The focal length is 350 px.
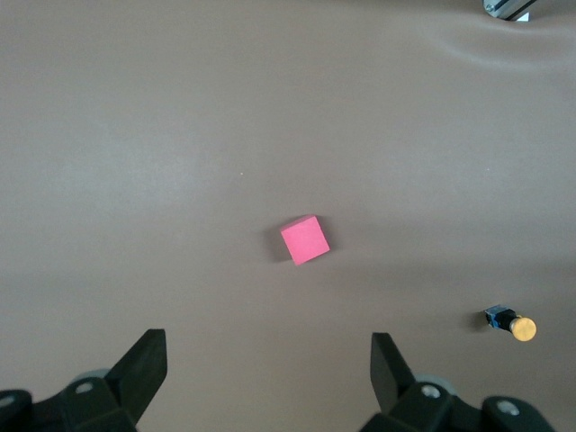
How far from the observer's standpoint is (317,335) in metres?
0.617

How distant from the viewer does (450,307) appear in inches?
24.74

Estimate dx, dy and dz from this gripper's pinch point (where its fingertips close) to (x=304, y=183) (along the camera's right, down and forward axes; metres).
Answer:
(0.034, -0.125, 0.434)

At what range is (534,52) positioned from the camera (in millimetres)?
605

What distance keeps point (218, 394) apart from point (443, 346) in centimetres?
41.4

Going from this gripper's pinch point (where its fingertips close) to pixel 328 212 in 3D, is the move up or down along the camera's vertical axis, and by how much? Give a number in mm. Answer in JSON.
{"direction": "up", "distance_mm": 74}

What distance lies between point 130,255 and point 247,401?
1.079 ft

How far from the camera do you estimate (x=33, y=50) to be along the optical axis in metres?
0.558

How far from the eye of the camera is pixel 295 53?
0.583 m

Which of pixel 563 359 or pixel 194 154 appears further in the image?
pixel 563 359

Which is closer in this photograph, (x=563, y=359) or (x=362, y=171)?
(x=362, y=171)

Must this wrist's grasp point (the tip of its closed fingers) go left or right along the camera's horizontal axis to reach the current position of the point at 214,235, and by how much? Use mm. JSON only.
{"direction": "left", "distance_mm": 119}

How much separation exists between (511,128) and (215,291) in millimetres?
594

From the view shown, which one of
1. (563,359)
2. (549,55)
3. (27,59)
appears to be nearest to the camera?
(27,59)

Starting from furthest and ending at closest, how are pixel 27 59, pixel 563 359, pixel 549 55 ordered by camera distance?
pixel 563 359 → pixel 549 55 → pixel 27 59

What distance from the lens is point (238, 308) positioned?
1.986 ft

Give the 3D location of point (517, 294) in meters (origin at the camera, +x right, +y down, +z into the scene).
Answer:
(0.415, 0.137, 0.634)

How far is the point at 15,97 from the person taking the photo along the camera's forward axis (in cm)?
56.1

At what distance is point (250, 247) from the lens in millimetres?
600

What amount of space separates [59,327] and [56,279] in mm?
83

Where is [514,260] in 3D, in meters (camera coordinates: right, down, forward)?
(0.407, 0.074, 0.630)

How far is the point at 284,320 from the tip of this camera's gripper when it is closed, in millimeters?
462

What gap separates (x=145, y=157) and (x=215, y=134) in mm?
123

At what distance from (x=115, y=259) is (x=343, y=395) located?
1.529 ft

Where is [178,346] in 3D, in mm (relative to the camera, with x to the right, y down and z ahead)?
(-195, 219, 603)

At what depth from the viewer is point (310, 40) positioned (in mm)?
583
